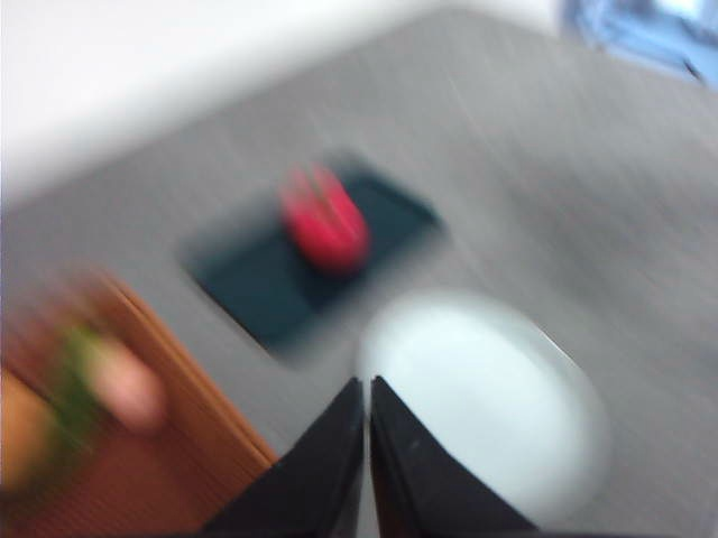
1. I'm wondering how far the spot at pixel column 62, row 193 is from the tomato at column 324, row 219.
~34.1 centimeters
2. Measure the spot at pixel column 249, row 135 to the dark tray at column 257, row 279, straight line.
~28.7 centimeters
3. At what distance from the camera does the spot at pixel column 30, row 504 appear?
~37.0 centimeters
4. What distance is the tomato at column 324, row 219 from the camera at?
~56.7 centimeters
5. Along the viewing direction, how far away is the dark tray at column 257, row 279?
~54.0 centimeters
